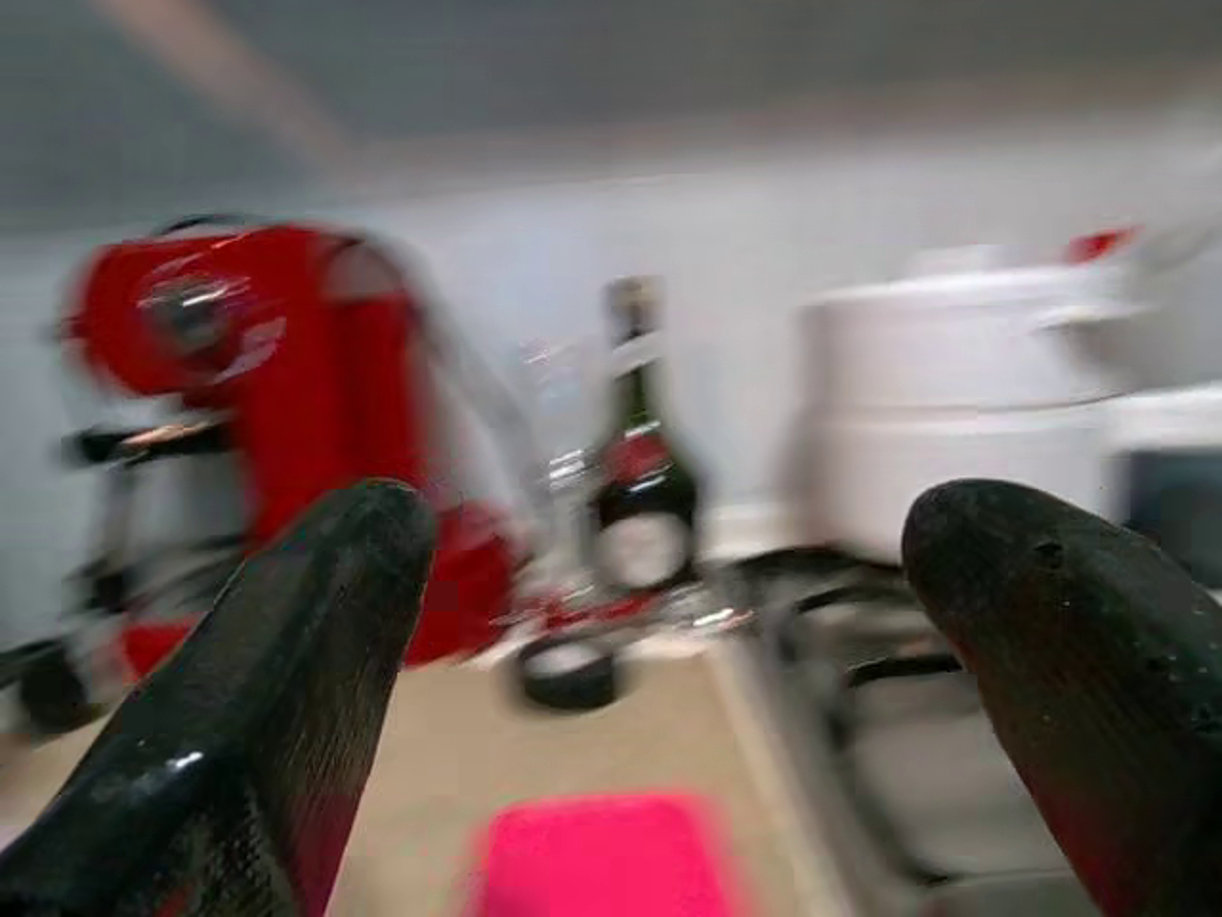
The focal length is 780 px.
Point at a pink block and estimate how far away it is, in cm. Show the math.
Location: (602, 854)
Edge pixels: (480, 854), (728, 854)
Size in pixels = 728 - 480 = 248 px
True size ≈ 6.3 cm
Distance from the camera = focal length × true size / size in pixels = 780 × 6.3 / 248 = 19.8 cm
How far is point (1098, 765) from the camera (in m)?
0.07
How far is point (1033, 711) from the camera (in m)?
0.08
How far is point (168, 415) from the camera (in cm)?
50.2
